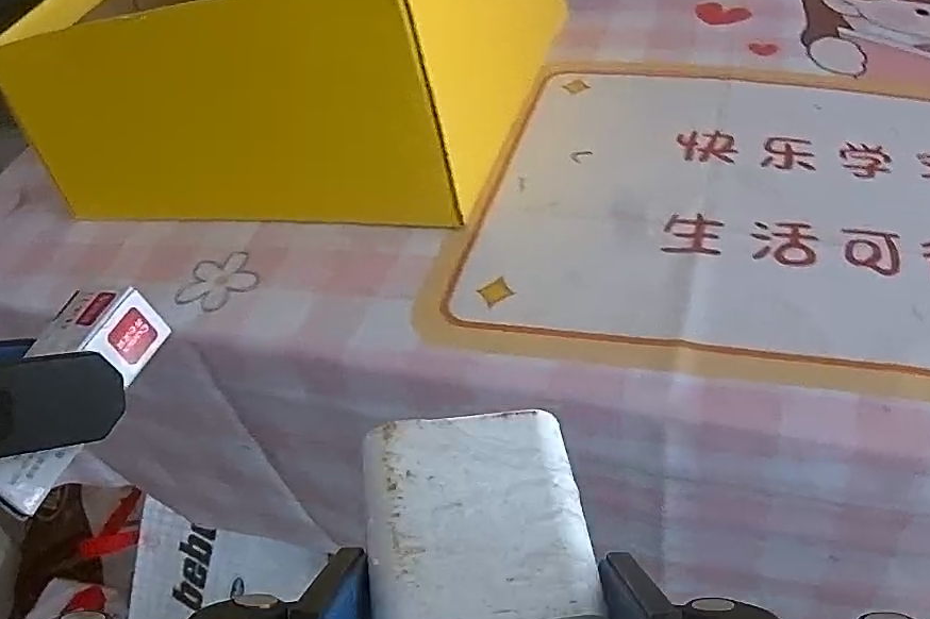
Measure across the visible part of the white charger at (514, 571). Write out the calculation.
True size ≈ 3.7 cm
Endpoints: (370, 584), (597, 565)
Apparent size = √((597 − 370)² + (584 − 565)²) = 228 px
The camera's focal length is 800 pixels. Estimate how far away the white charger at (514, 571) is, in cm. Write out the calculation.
Depth = focal length × true size ÷ apparent size = 800 × 3.7 ÷ 228 = 13.0 cm
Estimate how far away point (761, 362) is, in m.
0.26
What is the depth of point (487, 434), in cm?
14.7
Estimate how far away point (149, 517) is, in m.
0.89
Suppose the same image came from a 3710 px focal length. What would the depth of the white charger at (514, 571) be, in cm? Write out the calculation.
Depth = focal length × true size ÷ apparent size = 3710 × 3.7 ÷ 228 = 60.2 cm
